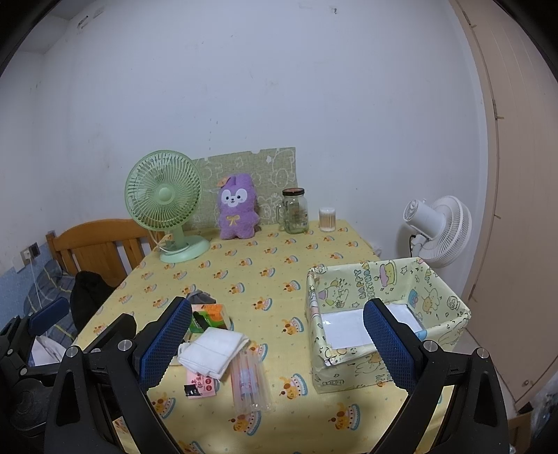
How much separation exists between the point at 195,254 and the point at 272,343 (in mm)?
408

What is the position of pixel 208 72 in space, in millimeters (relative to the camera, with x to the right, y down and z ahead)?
(-251, -604, 574)

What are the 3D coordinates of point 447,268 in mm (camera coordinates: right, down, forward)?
(958, 162, 928)

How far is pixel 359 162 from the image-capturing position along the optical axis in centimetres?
72.5

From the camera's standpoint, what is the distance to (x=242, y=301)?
16.08 inches

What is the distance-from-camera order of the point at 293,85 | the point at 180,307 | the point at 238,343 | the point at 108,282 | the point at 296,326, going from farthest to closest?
the point at 108,282 → the point at 293,85 → the point at 296,326 → the point at 238,343 → the point at 180,307

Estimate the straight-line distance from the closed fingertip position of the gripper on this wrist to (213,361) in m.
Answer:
0.182

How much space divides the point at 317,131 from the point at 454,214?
0.579 meters

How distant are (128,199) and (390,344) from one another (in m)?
0.585

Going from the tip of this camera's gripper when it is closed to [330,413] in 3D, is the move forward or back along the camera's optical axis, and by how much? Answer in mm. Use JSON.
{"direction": "forward", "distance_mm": 57}

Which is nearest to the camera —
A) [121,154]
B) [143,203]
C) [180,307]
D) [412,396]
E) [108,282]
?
[412,396]

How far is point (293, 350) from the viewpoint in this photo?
28.9cm

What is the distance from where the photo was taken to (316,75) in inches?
23.52

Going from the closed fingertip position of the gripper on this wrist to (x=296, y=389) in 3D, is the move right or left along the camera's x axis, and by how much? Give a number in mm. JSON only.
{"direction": "right", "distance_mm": 24}

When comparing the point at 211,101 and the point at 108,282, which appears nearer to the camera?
the point at 211,101

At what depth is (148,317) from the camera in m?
0.365

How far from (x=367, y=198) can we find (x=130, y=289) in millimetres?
856

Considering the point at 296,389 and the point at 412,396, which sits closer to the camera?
the point at 412,396

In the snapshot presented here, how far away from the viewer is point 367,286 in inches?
12.35

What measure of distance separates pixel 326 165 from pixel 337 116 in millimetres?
194

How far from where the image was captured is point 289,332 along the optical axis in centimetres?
32.4

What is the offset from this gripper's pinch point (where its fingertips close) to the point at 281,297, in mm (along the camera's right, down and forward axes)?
(8, 77, 283)

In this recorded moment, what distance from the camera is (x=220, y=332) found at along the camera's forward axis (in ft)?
0.956

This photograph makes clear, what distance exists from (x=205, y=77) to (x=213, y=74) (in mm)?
33

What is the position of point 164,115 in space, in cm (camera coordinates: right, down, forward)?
(-42.2, -46.6, 62.5)

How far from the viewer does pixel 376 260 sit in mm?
497

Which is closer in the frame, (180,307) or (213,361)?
(180,307)
